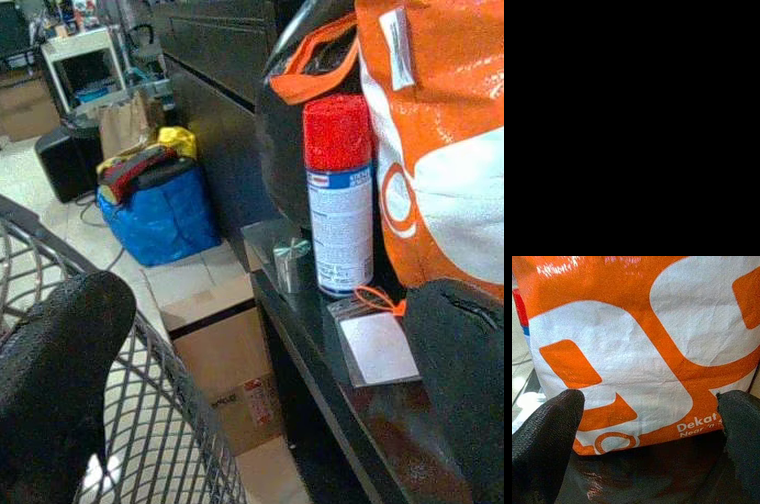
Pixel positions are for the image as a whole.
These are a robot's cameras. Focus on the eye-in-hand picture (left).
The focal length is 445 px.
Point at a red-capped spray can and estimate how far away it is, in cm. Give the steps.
Position in the image: (342, 198)
Endpoints: (336, 95), (345, 295)
Size in pixels = √((345 - 336)² + (295 - 95)²) = 200 px
Physical size ≈ 18.8 cm
Distance from the camera = focal length · physical size / size in pixels = 445 · 18.8 / 200 = 41.8 cm
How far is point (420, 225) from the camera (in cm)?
33.3
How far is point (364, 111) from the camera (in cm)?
34.9
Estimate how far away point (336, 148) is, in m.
0.361
